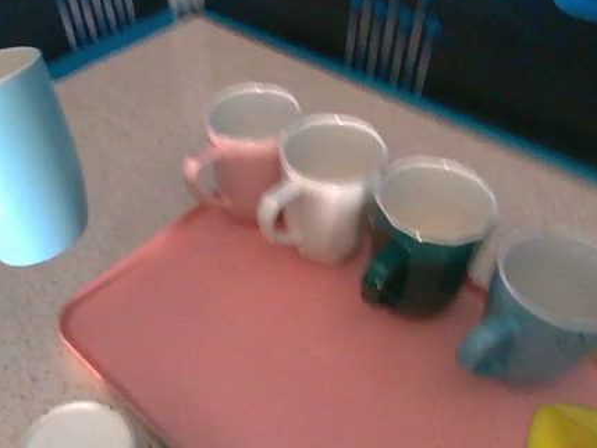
(1) Which way do you tap the green mug at 433,212, right or left in this view, to close the gap between it and the pale pink mug at 248,117?
Solution: Left
(2) For an observer opposite the camera and looking at it, does the pale pink mug at 248,117 appear to the right of the green mug at 433,212?
Solution: Yes
(3) If a gradient fades the image to black at its top edge, which of the green mug at 433,212 or the pale pink mug at 248,117 would be dimmed more?
Solution: The pale pink mug
